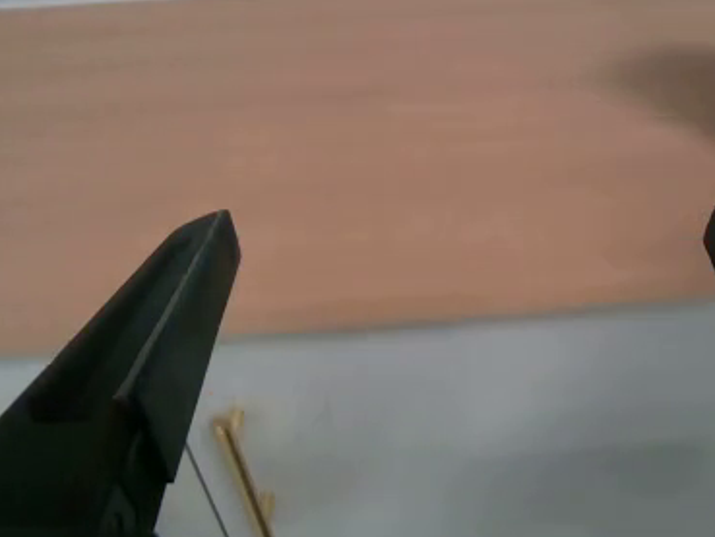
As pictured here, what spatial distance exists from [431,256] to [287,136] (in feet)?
0.586

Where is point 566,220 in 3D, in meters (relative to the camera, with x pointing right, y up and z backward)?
(0.120, 0.028, -0.350)

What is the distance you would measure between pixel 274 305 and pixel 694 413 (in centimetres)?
27.9

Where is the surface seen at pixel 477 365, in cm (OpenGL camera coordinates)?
(6.7, -5.4, -34.7)

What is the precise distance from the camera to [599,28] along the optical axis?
0.613 meters

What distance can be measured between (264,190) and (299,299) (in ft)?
0.365

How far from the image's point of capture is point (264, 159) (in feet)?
1.435

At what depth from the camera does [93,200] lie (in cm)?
41.2

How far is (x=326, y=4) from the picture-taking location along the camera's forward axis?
73.9cm

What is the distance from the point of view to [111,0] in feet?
2.629

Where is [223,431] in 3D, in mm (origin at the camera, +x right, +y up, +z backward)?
(-74, -92, -369)

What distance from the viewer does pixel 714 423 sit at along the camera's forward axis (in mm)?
398

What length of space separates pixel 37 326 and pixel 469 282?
0.692 ft

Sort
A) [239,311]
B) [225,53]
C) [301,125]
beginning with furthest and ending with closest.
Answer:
[225,53] → [301,125] → [239,311]

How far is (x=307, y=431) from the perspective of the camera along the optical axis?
382 millimetres

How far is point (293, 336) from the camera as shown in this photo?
0.319 metres

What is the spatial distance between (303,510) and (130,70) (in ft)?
1.359

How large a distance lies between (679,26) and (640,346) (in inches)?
16.65

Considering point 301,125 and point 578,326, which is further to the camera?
point 301,125

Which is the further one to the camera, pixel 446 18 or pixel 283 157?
pixel 446 18

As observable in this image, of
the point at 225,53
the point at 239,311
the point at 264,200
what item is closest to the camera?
the point at 239,311

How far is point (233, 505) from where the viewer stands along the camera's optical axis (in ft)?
1.411

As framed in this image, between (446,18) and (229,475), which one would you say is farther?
(446,18)
